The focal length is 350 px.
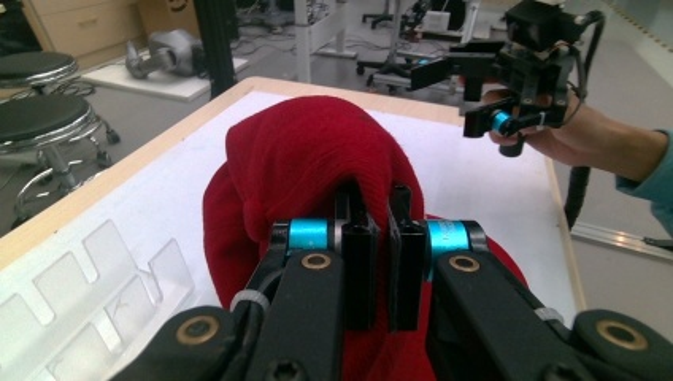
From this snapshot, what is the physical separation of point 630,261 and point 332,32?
2178 mm

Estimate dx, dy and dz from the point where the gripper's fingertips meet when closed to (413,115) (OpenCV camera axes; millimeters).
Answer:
(126, -141, 496)

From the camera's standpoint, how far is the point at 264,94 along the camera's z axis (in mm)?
648

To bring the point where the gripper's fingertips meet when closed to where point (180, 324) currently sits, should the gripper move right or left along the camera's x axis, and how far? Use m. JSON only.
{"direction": "left", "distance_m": 0.035}

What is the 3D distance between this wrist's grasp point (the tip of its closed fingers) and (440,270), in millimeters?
46

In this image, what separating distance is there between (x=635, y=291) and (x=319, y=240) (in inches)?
61.57

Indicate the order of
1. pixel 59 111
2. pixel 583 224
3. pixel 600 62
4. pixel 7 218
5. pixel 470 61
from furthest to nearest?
pixel 600 62 → pixel 583 224 → pixel 7 218 → pixel 59 111 → pixel 470 61

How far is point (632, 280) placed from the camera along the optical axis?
1.23 metres

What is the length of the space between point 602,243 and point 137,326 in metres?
1.64

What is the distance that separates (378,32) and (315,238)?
12.327 ft

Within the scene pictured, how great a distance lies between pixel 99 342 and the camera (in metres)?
0.23

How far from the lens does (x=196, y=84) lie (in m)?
2.20

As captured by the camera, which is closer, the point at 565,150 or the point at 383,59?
the point at 565,150

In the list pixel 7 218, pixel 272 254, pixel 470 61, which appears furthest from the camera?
pixel 7 218

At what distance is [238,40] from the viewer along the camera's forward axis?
315.2 centimetres

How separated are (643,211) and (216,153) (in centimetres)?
182.5

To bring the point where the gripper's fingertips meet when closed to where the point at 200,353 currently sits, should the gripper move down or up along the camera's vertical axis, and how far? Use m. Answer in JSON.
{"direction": "down", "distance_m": 0.017}

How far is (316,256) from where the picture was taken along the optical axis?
7.3cm

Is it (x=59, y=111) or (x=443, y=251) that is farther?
(x=59, y=111)

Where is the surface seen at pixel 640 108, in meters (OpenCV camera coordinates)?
(2.169, -0.585, 2.440)

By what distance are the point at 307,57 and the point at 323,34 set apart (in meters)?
0.26

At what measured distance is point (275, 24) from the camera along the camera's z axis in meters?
3.61

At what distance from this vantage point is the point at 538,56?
285 mm

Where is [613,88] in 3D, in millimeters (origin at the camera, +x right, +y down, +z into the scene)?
(2205, -817, 2720)

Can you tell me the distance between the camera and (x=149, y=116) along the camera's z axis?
1.94 metres

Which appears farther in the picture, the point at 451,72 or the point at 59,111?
the point at 59,111

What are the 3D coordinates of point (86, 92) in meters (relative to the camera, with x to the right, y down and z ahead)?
(-1.561, -0.611, 2.132)
